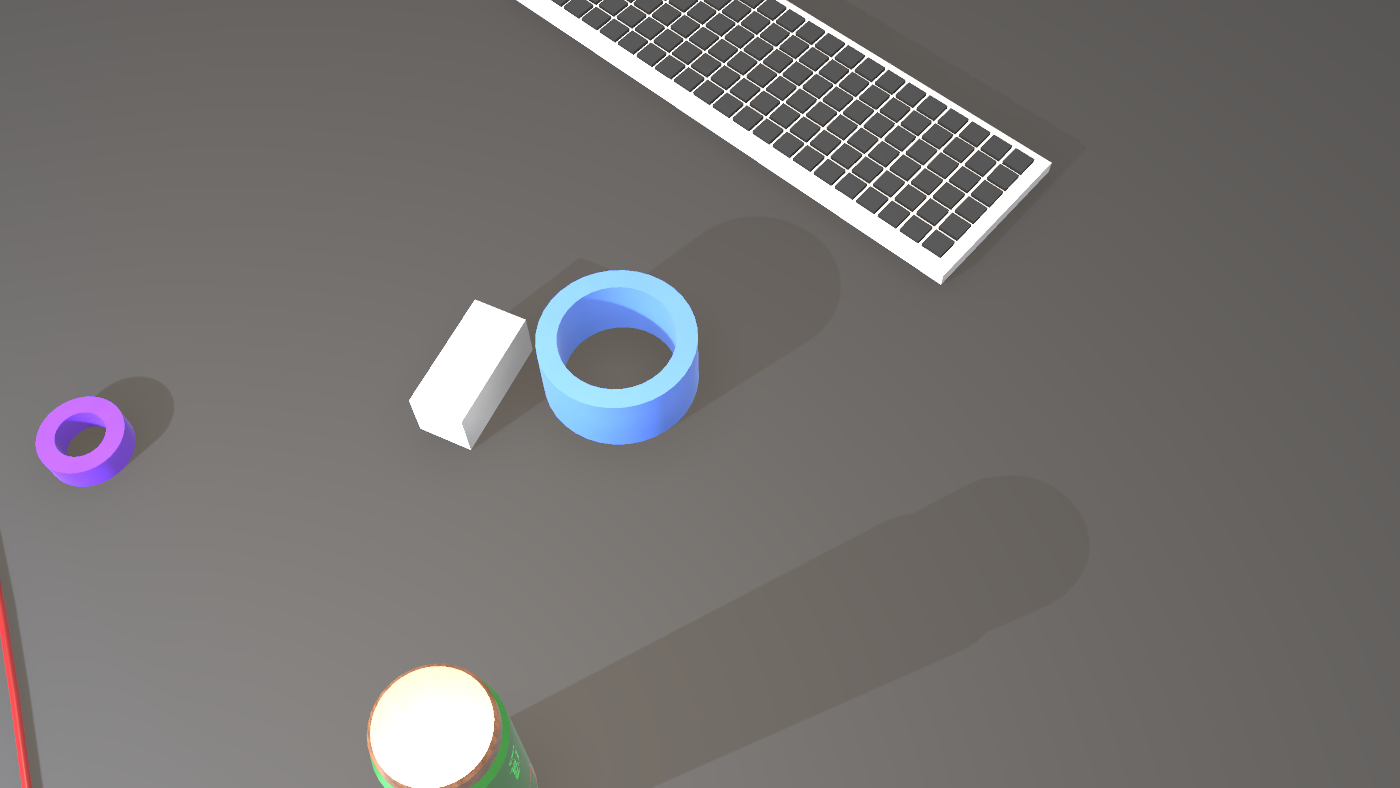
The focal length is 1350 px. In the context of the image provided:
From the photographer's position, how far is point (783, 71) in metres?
1.006

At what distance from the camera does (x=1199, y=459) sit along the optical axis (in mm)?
858

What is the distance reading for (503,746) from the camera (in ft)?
2.123

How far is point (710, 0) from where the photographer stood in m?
1.039

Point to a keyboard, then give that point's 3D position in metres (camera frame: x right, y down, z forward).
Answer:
[819, 116], at (0.087, -0.201, 0.980)

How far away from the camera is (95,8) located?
106.6cm

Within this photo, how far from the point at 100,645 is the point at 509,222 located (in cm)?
38.2

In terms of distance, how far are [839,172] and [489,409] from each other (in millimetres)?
299

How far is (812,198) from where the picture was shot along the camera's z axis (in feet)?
3.156

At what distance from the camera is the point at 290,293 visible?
929mm

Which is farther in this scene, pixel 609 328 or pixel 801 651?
pixel 609 328

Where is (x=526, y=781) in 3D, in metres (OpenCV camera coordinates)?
(-0.091, 0.203, 0.709)

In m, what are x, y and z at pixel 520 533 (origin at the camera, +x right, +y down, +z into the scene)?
(-0.111, 0.086, 0.838)

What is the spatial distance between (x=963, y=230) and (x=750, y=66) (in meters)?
0.209

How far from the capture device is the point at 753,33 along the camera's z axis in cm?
102.6

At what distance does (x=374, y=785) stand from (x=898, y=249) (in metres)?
0.483

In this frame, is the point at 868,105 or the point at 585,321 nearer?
the point at 585,321

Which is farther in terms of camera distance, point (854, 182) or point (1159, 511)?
point (854, 182)
